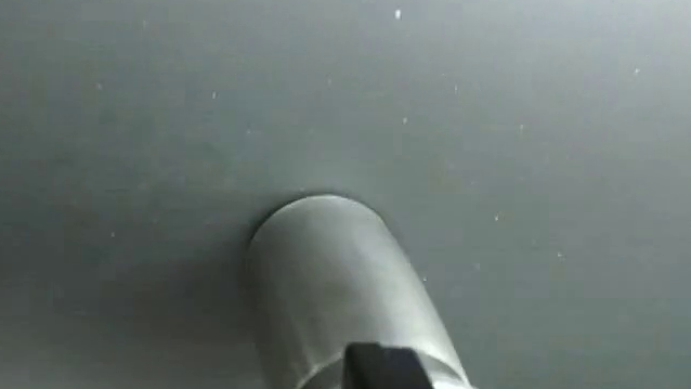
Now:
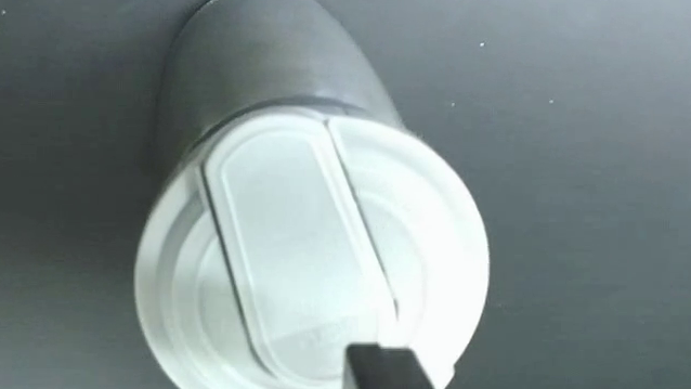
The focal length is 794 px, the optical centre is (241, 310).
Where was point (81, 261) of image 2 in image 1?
out of view
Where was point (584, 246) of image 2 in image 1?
[604, 363]
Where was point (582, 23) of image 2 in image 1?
[577, 192]
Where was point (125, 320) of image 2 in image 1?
out of view
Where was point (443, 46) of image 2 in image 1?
[466, 221]
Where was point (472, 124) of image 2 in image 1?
[497, 276]
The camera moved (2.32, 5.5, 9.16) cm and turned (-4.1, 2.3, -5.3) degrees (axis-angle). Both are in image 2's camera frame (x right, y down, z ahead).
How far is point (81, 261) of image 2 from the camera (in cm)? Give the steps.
Match in image 1: out of view, so can't triangulate
Depth by eye: about 44.8 cm
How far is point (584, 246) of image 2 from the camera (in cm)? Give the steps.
Match in image 1: (604, 363)
Lens distortion: small
Without the rotation = (604, 363) rotated by (4.1, -2.3, 5.3) degrees = (561, 337)
Disparity in y = 337 - 246 = 91 px
Pixels from centre = 337 - 310 = 27 px
Depth = (focal length * move down - pixels from centre * move ahead) / disparity = (794 * 5.5 - 27 * 9.16) / 91 = (4367 - 247.32) / 91 = 4119.68 / 91 = 45.3 cm
